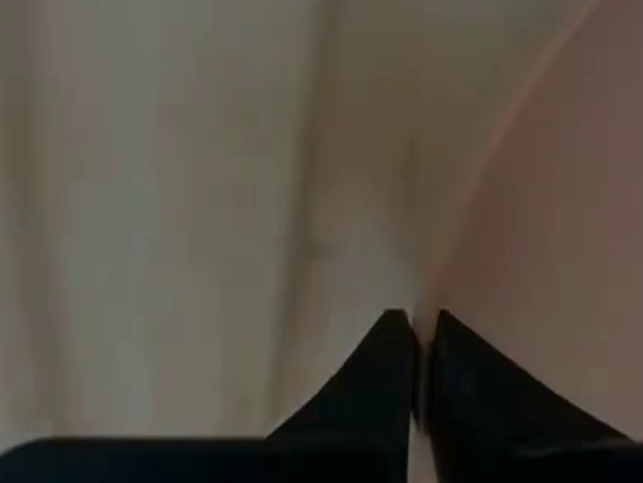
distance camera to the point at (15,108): 6.4 inches
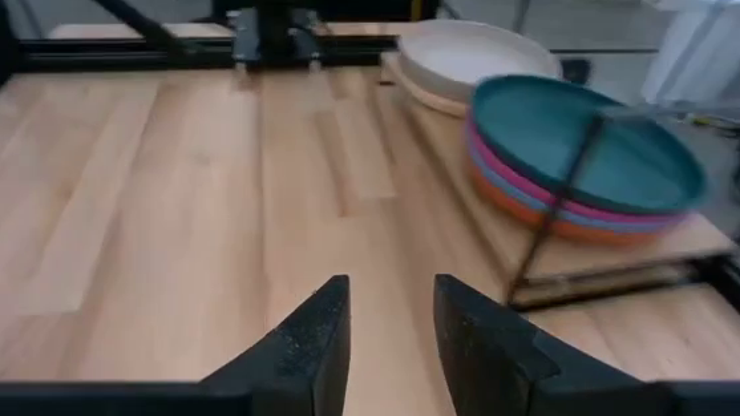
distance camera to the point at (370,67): 25.6 inches
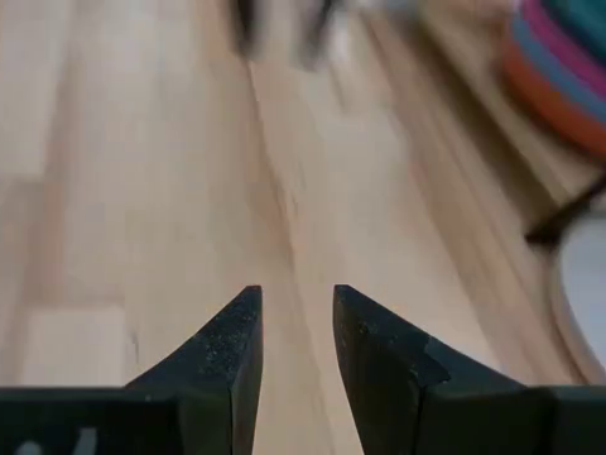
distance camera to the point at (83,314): 7.1 inches
